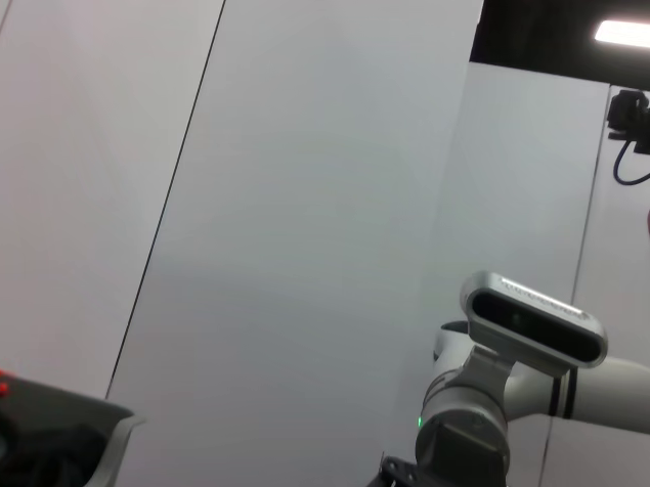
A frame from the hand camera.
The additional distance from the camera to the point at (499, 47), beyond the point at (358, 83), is 133.8 in.
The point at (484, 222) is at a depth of 56.9 in.
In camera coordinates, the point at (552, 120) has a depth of 58.8 in.
